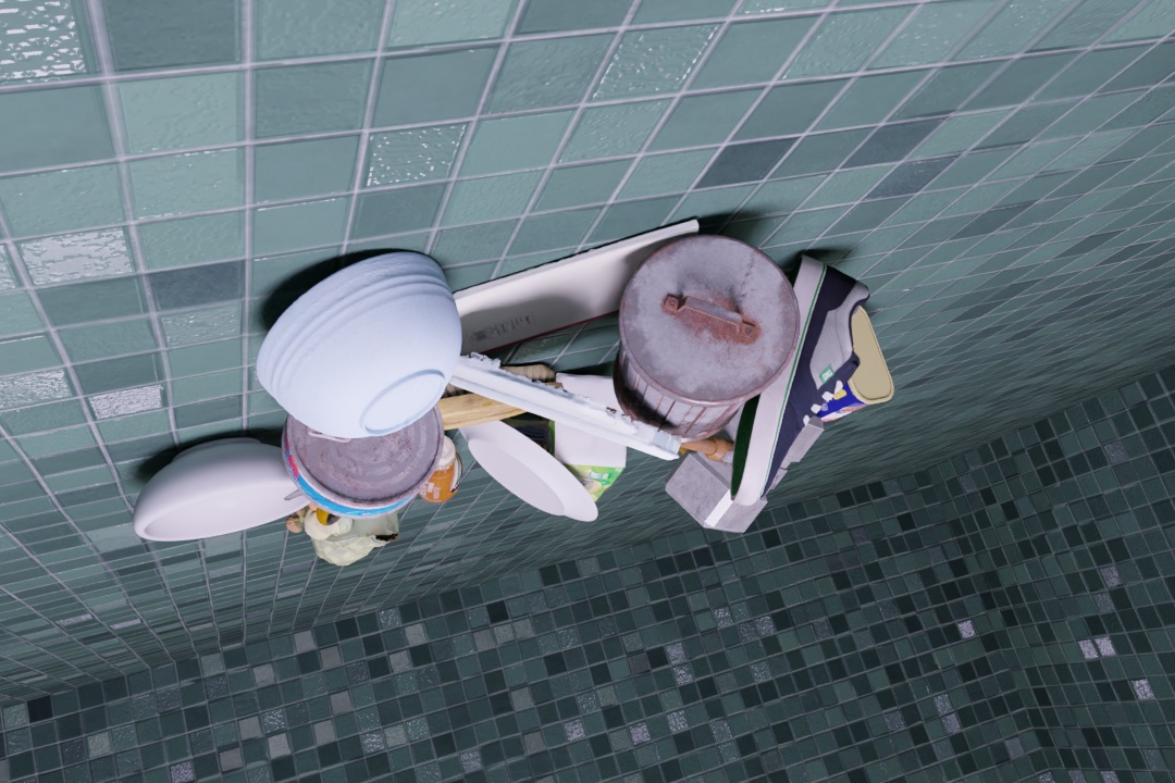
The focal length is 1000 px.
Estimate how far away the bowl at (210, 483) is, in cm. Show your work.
Edges: (133, 527), (297, 486)
True span parallel to the image plane ≈ 16.4 cm
Span in pixels = √((297 - 133)² + (527 - 486)²) = 169 px
Distance from the camera = focal length · true span / span in pixels = 1000 · 16.4 / 169 = 97.0 cm
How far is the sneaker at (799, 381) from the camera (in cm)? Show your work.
Edges: (840, 271), (749, 505)
True span parallel to the image plane ≈ 22.0 cm
Span in pixels = √((840 - 749)² + (505 - 271)²) = 251 px
Distance from the camera = focal length · true span / span in pixels = 1000 · 22.0 / 251 = 87.6 cm
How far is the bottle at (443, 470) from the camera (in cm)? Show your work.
Edges: (451, 438), (424, 500)
True span parallel to the image plane ≈ 7.9 cm
Span in pixels = √((451 - 424)² + (500 - 438)²) = 68 px
Distance from the camera = focal length · true span / span in pixels = 1000 · 7.9 / 68 = 116.2 cm
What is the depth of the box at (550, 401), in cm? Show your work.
Edges: (455, 365), (677, 450)
True span parallel to the image plane ≈ 19.6 cm
Span in pixels = √((677 - 455)² + (450 - 365)²) = 238 px
Distance from the camera = focal length · true span / span in pixels = 1000 · 19.6 / 238 = 82.4 cm
